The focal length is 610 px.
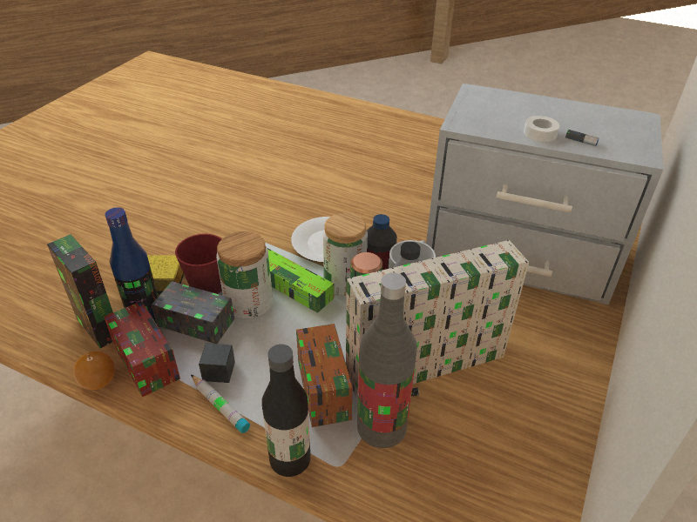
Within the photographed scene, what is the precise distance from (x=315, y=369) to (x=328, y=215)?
50.1 cm

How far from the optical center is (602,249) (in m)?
1.058

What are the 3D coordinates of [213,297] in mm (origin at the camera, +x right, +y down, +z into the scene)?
(-235, 64, 1065)

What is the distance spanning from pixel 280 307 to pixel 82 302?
0.333 m

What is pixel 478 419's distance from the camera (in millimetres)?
947

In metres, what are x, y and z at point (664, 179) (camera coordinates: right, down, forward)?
(0.602, -0.155, 1.172)

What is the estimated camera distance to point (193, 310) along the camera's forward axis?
1042 mm

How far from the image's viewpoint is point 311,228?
1.288 meters

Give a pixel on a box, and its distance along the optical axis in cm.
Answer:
(193, 311), 103.9 cm

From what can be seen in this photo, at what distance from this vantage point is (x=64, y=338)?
106.2cm

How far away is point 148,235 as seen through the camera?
1281mm

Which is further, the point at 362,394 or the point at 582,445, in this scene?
the point at 582,445

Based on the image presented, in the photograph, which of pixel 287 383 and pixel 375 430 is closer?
pixel 287 383

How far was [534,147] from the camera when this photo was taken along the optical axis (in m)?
0.997

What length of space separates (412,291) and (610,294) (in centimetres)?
47.7

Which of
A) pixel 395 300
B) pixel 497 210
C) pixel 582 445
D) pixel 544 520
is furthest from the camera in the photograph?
pixel 497 210

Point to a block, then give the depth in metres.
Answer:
(217, 363), 0.969 metres

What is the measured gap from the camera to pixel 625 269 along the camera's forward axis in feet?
3.991

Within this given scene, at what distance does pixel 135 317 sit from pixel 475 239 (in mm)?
611

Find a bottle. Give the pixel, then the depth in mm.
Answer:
(386, 369), 788 mm
